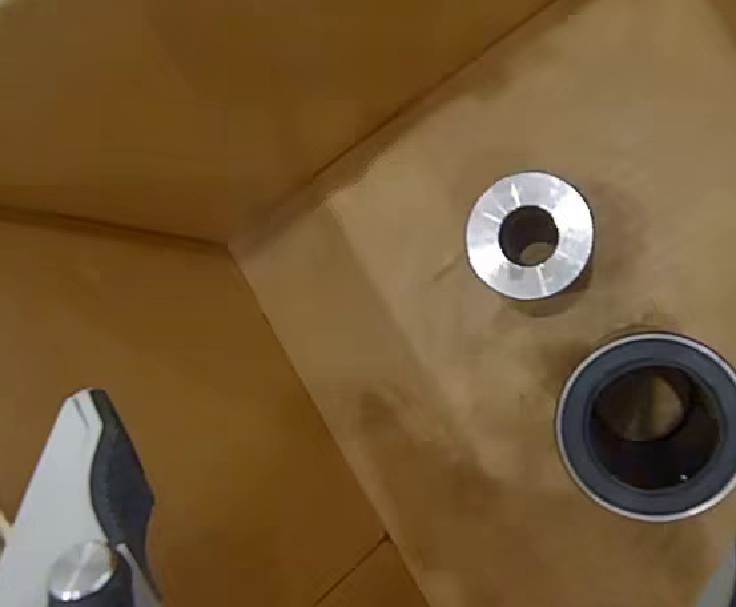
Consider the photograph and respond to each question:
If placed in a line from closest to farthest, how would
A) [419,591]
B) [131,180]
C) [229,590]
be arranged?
[229,590] → [131,180] → [419,591]

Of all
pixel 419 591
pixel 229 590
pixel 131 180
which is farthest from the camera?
pixel 419 591

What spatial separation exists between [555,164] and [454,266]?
54mm

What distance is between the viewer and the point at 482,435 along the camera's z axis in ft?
0.793

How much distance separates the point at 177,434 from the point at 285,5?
0.122 meters

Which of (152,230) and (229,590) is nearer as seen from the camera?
(229,590)

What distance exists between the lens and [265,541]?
7.74 inches

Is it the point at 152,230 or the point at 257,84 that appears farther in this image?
the point at 152,230

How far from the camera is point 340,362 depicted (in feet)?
0.862

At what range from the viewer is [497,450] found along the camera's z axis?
0.239 m

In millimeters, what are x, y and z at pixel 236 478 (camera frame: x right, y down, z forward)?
(-42, 53, 201)

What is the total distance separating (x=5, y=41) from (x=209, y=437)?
115 mm

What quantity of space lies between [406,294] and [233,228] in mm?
76

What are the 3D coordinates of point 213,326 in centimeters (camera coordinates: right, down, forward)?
(-5.6, 0.8, 23.6)

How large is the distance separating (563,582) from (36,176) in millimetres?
219

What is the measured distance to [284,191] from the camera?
0.264 m

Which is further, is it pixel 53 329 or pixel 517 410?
pixel 517 410

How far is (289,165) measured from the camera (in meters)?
0.249

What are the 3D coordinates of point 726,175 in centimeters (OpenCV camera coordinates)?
(12.3, -4.6, 20.8)

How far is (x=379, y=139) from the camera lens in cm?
25.8

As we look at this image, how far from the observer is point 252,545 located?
19.1 centimetres

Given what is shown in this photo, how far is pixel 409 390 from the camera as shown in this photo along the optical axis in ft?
0.829

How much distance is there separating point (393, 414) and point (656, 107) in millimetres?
152
